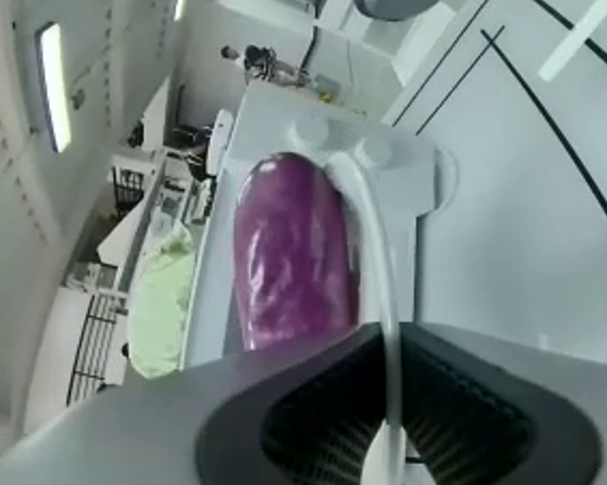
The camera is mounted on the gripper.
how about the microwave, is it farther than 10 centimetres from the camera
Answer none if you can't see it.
none
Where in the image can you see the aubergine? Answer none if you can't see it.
[288, 252]
